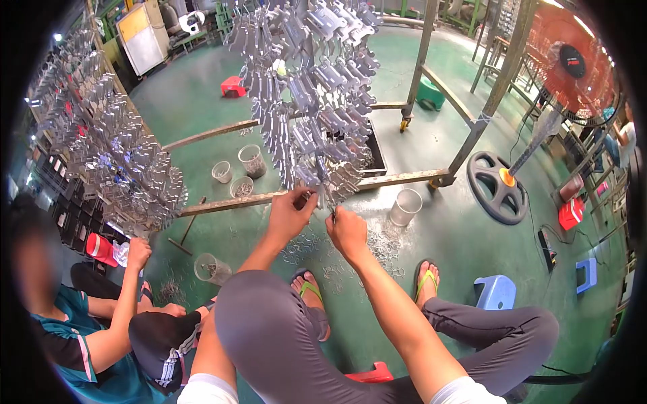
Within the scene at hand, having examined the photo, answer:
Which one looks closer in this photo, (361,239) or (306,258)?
(361,239)

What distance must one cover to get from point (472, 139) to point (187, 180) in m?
1.365

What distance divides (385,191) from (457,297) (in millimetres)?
574

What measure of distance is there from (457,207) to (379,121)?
2.090 feet

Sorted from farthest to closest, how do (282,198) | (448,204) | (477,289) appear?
(448,204), (477,289), (282,198)

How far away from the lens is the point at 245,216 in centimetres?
85.7

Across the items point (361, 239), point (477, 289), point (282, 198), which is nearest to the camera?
point (282, 198)

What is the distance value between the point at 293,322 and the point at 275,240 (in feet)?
0.678

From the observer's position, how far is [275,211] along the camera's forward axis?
405mm

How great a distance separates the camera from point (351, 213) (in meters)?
0.470

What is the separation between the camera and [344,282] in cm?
70.8

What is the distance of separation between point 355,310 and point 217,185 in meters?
0.857

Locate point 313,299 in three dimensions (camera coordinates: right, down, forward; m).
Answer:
(-0.042, 0.321, 0.614)

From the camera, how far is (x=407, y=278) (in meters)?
0.704

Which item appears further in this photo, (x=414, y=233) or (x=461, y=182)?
(x=461, y=182)

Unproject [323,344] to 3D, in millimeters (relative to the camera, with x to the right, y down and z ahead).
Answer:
(-10, 494, 586)

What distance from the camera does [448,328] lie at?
1.356 feet

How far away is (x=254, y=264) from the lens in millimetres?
378

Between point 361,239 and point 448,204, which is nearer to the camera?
point 361,239

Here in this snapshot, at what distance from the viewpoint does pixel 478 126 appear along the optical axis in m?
0.522

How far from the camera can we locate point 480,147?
1.005 m

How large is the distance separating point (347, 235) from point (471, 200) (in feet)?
2.593

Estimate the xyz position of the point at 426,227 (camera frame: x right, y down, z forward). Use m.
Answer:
(0.419, 0.118, 0.797)
